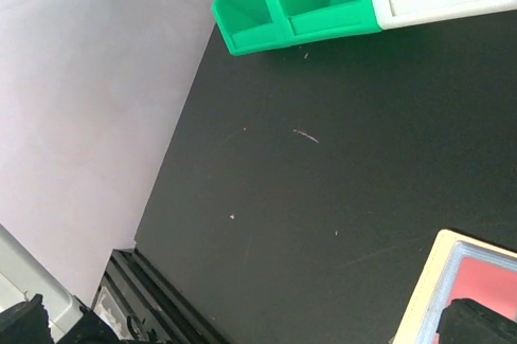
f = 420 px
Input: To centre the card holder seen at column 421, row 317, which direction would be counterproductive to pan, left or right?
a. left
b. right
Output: a.
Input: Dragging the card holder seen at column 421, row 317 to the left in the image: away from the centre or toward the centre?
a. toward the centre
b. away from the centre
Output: a.
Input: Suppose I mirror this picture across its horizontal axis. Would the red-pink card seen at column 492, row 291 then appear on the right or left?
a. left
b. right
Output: b.
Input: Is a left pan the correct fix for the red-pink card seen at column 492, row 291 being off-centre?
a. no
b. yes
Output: a.
